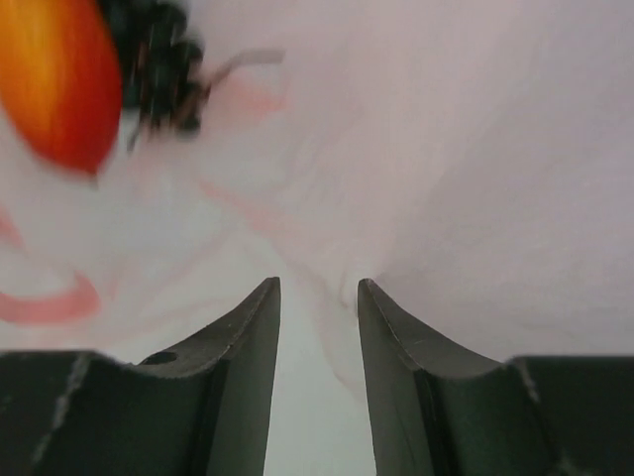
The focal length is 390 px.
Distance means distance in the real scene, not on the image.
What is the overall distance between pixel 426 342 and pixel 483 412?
0.143 feet

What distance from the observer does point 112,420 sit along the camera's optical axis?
0.038 meters

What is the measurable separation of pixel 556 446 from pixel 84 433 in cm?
4.0

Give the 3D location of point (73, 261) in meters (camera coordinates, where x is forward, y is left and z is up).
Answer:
(0.270, 0.169, -0.020)

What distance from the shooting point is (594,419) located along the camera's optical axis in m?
0.032

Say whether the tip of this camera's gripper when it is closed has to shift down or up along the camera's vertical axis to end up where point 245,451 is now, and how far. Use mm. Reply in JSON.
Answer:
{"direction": "down", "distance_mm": 31}

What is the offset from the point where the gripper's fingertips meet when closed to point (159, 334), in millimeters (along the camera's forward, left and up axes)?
(125, 110, -54)

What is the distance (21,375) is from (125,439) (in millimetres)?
13

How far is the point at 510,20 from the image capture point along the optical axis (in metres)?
0.236

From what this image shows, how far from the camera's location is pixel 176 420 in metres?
0.054

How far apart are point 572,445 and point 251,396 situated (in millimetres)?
74

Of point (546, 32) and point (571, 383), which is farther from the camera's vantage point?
point (546, 32)

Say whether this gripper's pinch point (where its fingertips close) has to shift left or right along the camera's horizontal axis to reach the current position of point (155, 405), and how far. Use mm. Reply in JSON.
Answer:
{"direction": "left", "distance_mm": 19}

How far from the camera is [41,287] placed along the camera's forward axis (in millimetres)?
267

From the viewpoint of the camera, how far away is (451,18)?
237 millimetres

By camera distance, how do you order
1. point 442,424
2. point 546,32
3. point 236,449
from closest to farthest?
point 442,424, point 236,449, point 546,32

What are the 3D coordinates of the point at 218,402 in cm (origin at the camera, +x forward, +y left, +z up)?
(6.3, 1.6, -2.7)

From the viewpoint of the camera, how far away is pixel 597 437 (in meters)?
0.031

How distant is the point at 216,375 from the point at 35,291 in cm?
26.8

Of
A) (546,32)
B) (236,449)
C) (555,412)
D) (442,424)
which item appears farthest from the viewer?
(546,32)

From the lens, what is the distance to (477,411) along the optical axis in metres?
0.044

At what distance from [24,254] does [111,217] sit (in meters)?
0.064

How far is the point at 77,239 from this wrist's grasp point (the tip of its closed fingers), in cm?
20.4

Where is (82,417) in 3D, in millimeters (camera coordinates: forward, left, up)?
(34, 21, -16)

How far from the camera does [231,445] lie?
74 millimetres

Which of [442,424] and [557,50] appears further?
[557,50]

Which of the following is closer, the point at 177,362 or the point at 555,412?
the point at 555,412
